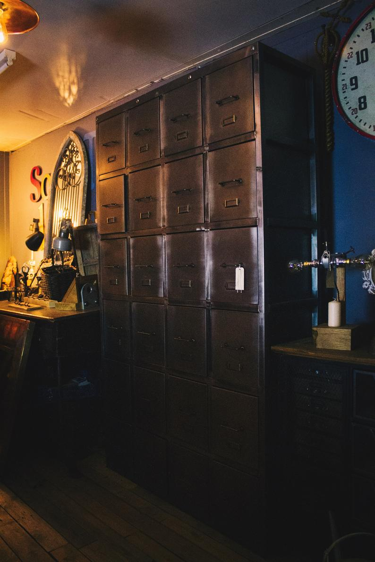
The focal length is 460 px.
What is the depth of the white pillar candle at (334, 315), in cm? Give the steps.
Edges: (334, 300), (334, 327)
True size ~ 13.3 cm
Apparent size = 327 - 300 = 27 px
Depth = focal length * true size / apparent size = 460 * 13.3 / 27 = 226.6 cm
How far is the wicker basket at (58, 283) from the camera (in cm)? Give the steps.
Edges: (58, 265), (58, 301)
True size ~ 30.8 cm
Apparent size = 301 - 265 = 36 px
Depth = focal length * true size / apparent size = 460 * 30.8 / 36 = 393.6 cm
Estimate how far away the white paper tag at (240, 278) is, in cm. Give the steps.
Edges: (240, 266), (239, 291)
True size ~ 12.8 cm
Apparent size = sqrt((240 - 239)**2 + (291 - 266)**2) = 25 px
Depth = focal length * true size / apparent size = 460 * 12.8 / 25 = 235.5 cm
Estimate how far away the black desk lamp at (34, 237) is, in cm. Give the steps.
Edges: (39, 220), (29, 250)
True size ~ 34.1 cm
Apparent size = sqrt((39 - 29)**2 + (250 - 220)**2) = 32 px
Depth = focal length * true size / apparent size = 460 * 34.1 / 32 = 490.2 cm
